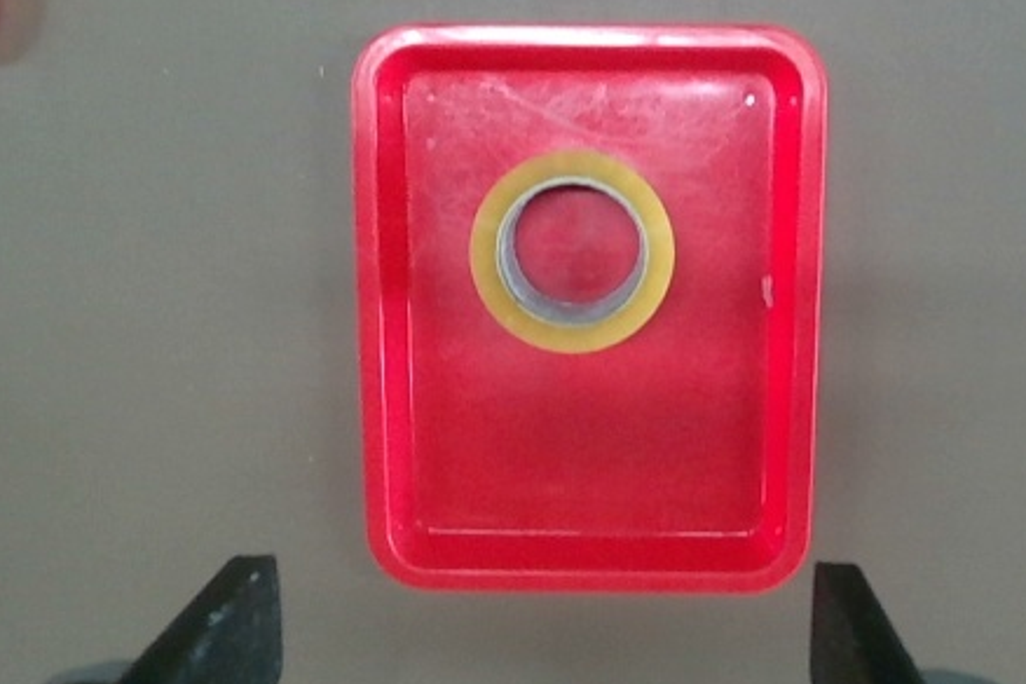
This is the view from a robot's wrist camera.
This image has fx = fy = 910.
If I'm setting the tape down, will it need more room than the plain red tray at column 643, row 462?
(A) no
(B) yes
A
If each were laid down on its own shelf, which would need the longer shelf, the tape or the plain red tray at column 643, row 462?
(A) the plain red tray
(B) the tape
A
